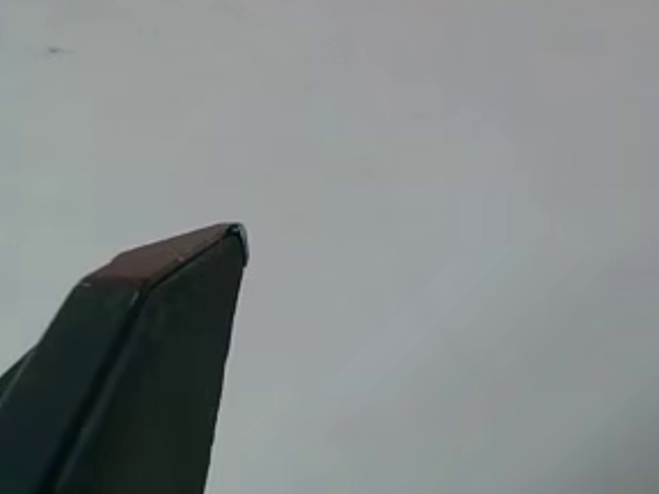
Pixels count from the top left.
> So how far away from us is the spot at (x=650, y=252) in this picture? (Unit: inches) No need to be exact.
about 7 in
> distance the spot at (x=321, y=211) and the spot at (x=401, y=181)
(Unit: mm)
about 19 mm
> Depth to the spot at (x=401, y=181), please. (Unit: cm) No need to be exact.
about 20 cm
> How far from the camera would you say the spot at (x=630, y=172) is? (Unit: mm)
about 182 mm
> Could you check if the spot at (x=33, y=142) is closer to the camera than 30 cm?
yep
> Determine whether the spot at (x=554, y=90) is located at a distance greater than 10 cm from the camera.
yep
